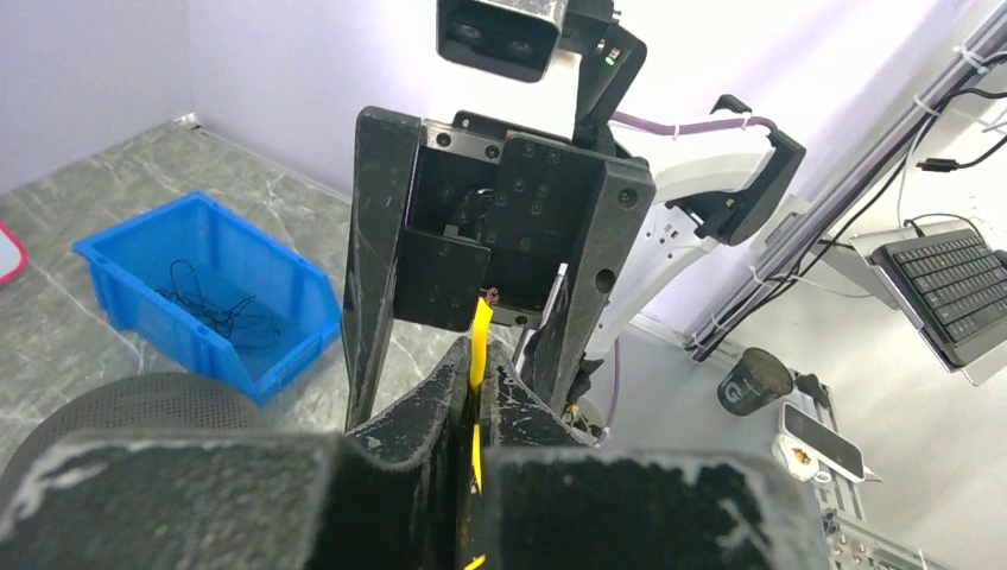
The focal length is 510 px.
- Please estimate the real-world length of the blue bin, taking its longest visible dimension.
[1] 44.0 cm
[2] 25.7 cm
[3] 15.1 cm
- [2]
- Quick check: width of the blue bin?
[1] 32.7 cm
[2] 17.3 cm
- [2]
